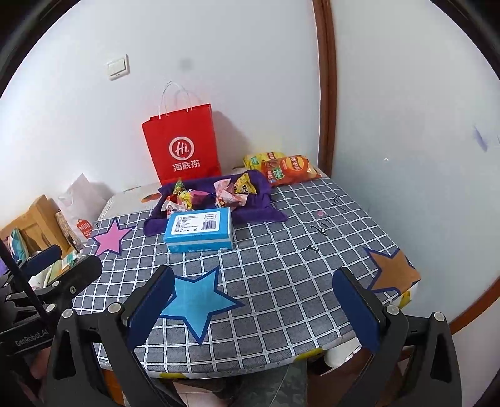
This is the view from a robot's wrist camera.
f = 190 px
<question>To place the purple cloth located at 257,209 at the red paper bag located at 179,137, would a person move it down or up in the picture?</question>
<answer>up</answer>
<question>Where the purple cloth located at 257,209 is the reference, is the red paper bag located at 179,137 right or left of it in the photo?</question>
<answer>left</answer>
<question>hey, quick one: if someone slid the orange chip bag located at 294,168 over to the blue box located at 207,229, would it be getting closer to the camera or farther from it?</question>
<answer>closer</answer>
<question>To bring the orange chip bag located at 294,168 to the blue box located at 207,229, is the motion to the right or to the left in the image?</question>
<answer>left</answer>
<question>Would the robot find the blue box located at 207,229 narrow enough for its fingers, which open to 0.14 m?</question>
<answer>yes</answer>
